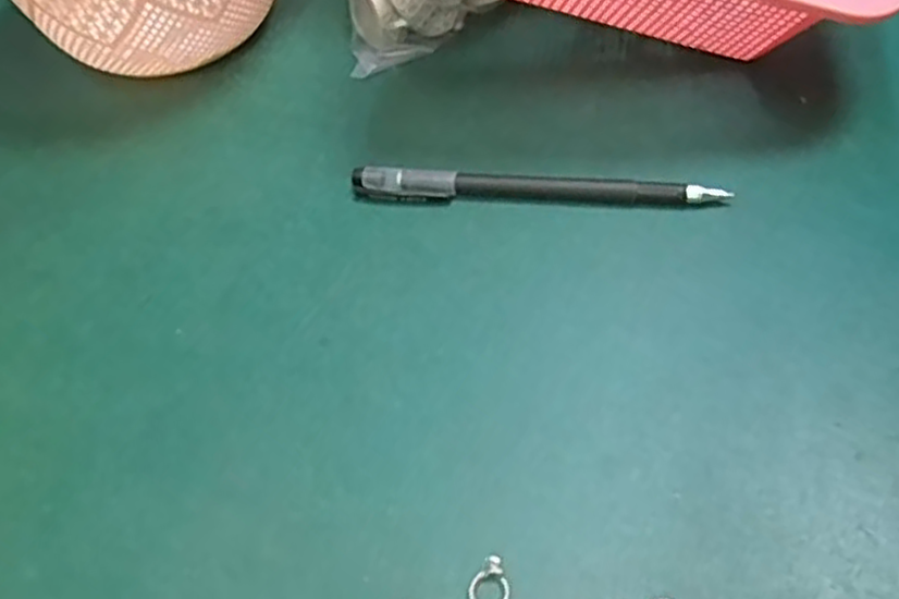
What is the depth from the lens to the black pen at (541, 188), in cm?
33.8
